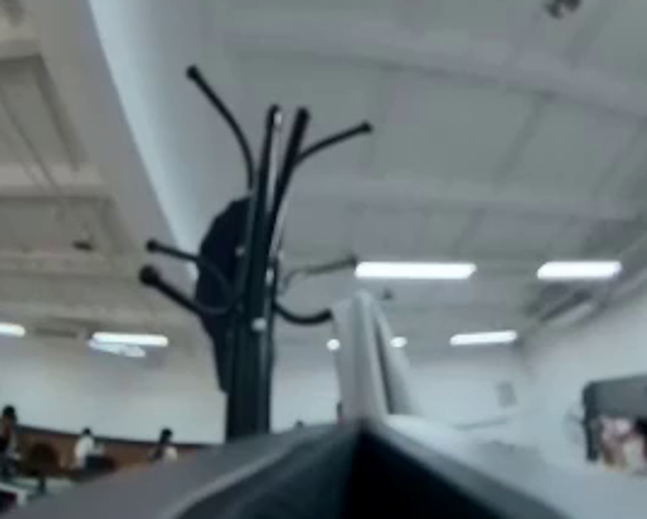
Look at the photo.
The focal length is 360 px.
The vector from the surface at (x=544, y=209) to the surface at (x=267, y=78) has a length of 3.4 metres.
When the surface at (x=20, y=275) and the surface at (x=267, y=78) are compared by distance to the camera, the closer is the surface at (x=267, y=78).
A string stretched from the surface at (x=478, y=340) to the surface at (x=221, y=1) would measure 6.6 metres.
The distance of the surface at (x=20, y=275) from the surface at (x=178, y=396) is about 3.0 metres.
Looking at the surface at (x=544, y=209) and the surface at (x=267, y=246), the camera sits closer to the surface at (x=267, y=246).
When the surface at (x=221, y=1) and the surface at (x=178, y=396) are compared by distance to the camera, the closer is the surface at (x=221, y=1).
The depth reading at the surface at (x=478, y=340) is 6.5 metres.
